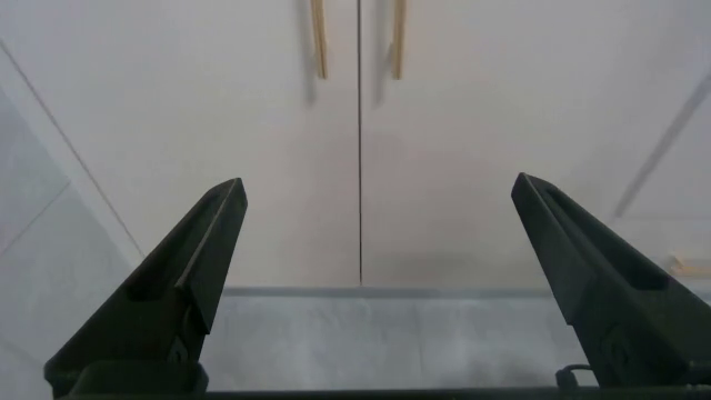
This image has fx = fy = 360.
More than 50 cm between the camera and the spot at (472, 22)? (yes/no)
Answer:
no
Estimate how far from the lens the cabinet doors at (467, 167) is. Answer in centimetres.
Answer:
47.5 cm
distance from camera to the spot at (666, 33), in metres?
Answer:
0.353 m
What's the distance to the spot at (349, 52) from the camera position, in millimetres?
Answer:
368 mm
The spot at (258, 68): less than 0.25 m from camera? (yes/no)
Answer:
no
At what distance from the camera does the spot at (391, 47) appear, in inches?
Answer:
14.3 in
